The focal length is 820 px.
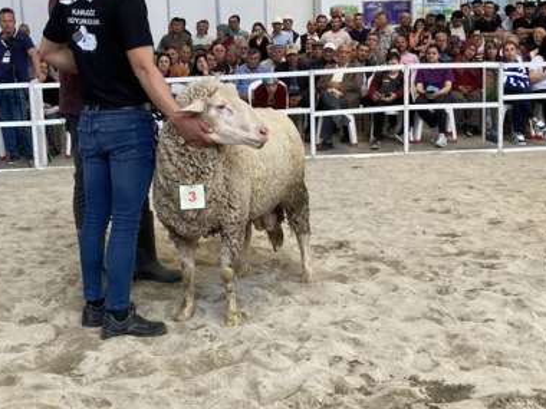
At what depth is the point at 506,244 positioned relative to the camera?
549 centimetres

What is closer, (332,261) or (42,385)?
(42,385)

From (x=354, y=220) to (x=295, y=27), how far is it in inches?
325

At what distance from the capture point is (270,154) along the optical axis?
14.7 ft

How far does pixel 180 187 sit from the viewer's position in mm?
3940

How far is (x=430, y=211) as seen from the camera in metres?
6.55

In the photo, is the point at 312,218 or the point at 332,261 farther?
the point at 312,218

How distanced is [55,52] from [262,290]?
5.74 ft

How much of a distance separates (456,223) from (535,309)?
6.42 feet

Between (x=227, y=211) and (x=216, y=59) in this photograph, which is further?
(x=216, y=59)

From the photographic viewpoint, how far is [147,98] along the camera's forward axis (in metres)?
3.68

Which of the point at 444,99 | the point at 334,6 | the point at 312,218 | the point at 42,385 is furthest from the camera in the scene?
the point at 334,6

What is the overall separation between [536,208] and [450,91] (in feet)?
13.4

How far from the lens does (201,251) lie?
544 cm

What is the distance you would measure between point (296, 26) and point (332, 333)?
10719mm

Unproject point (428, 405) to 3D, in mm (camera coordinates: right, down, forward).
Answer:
(574, 748, 3160)

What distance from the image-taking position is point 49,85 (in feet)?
29.6

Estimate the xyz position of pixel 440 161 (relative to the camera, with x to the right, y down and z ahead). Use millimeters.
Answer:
(1809, -475, 9211)

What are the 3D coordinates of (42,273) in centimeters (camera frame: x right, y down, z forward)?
(-140, 42, 488)

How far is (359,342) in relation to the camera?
3786mm

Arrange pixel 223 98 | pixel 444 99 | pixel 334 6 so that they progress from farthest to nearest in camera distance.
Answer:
pixel 334 6 > pixel 444 99 > pixel 223 98

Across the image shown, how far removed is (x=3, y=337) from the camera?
3817 millimetres

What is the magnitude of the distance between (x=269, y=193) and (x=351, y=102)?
6.12 metres
